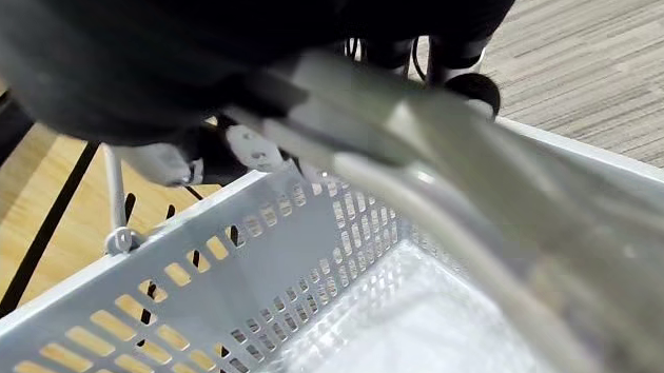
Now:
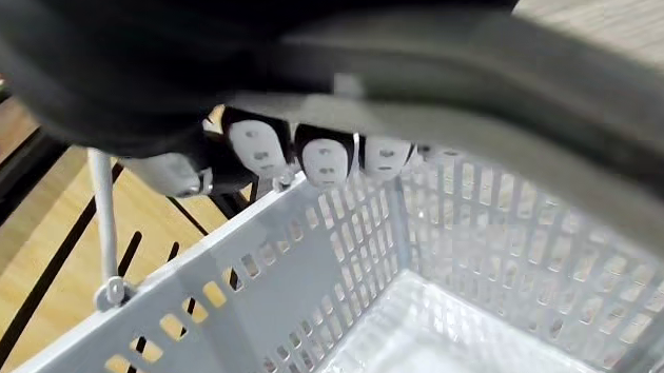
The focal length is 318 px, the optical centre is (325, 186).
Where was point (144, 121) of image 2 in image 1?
on the gripper
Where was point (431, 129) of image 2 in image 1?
moved
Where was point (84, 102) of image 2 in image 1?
on the gripper
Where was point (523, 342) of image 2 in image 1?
hidden
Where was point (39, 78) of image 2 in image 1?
on the gripper
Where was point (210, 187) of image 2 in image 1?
on the gripper
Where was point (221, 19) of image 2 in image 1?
on the gripper
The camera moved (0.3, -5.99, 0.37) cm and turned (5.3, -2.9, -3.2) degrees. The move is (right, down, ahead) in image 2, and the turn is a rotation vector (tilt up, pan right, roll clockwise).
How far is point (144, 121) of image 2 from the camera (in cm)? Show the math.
In image 1: it moves with the camera, so can't triangulate
Depth by eye ≈ 6.5 cm
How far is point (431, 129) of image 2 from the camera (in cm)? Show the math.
In image 1: it moved, so can't triangulate
Depth by eye ≈ 6.0 cm
